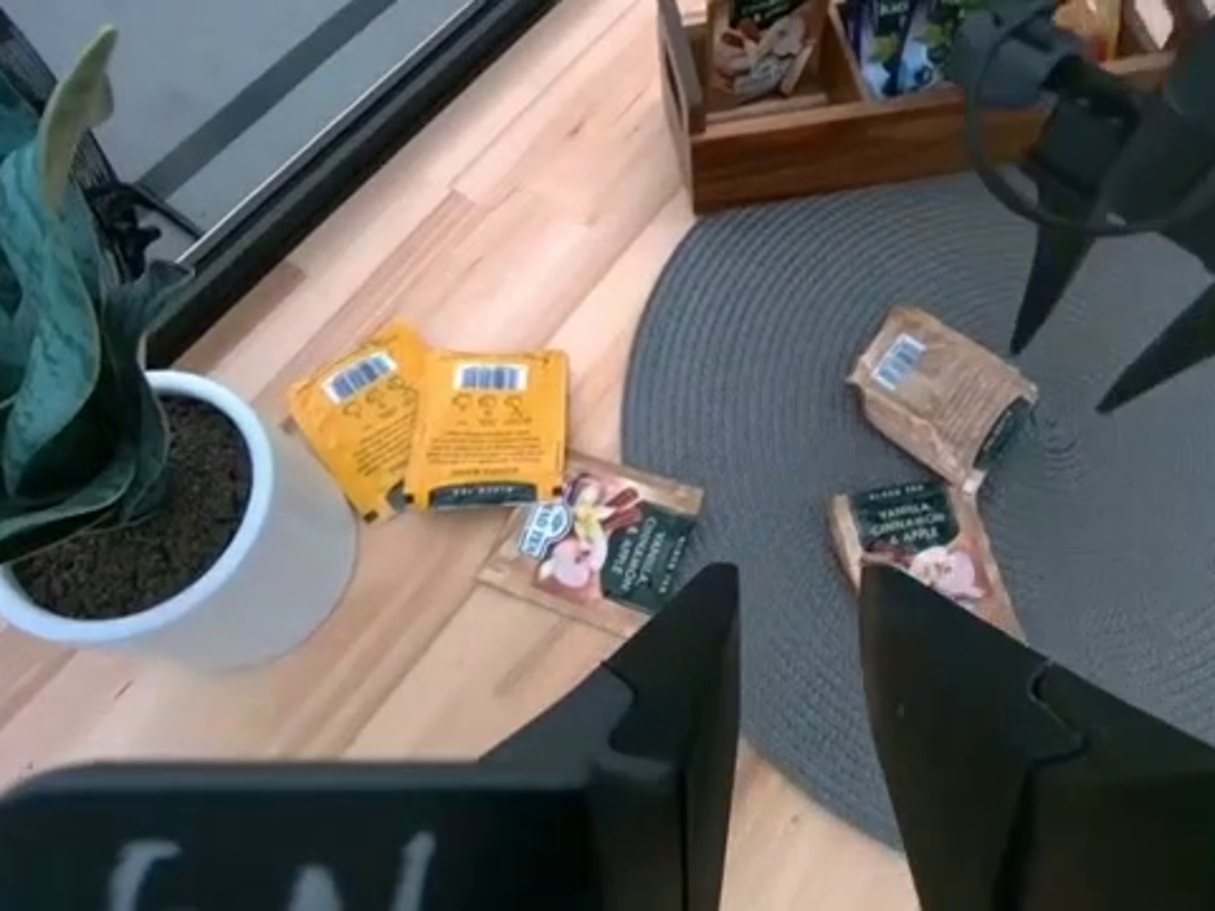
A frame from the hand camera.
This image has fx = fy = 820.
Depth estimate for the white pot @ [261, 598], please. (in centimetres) 28
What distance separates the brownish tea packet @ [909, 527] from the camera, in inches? 13
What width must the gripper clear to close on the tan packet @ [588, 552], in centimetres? 7
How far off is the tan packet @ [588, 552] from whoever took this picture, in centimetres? 33
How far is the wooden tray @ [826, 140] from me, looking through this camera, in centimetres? 37
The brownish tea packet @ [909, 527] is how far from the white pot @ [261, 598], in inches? 10
